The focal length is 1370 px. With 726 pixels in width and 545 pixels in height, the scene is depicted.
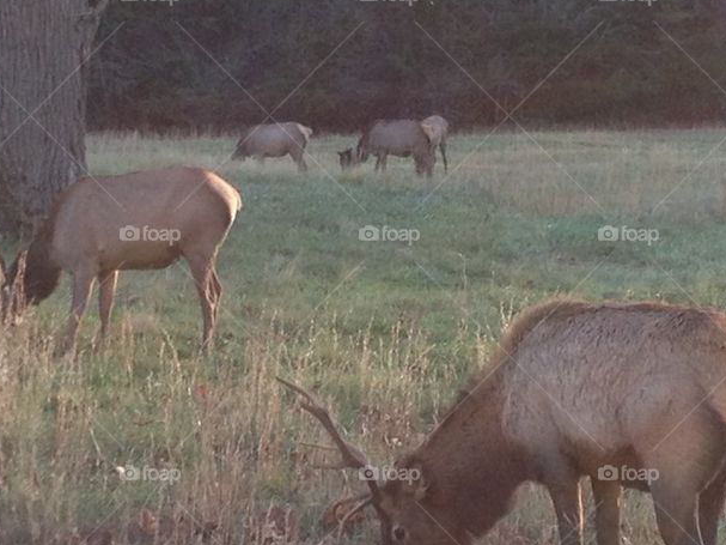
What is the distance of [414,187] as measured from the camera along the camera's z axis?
19.7m

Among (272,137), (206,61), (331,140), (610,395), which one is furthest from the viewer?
(206,61)

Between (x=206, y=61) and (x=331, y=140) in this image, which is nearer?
(x=331, y=140)

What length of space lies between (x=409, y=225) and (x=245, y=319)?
5.10 m

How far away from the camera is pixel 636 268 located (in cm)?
1309

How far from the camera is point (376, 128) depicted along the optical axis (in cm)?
2467

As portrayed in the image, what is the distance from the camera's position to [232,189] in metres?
10.8

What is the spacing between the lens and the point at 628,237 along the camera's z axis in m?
14.0

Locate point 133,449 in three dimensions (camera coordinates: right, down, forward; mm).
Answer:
(-1148, 885, 6841)

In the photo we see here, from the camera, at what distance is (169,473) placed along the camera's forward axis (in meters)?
6.30

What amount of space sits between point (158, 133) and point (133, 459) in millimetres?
23822

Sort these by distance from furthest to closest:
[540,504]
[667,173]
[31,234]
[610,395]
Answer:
[667,173]
[31,234]
[540,504]
[610,395]

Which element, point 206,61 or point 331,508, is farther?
point 206,61

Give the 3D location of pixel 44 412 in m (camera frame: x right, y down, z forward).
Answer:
(-1.72, 0.76, 7.39)

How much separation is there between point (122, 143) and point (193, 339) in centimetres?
1469

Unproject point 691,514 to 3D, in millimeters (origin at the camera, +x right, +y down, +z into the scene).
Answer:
(1175, 863, 4879)

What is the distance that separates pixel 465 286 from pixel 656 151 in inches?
517

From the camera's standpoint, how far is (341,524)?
5519 mm

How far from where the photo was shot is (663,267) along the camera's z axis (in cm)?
1297

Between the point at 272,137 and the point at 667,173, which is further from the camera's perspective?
the point at 272,137

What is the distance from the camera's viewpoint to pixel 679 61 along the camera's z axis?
126 ft

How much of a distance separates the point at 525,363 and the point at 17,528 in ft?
7.35

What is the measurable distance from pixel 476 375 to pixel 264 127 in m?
19.4
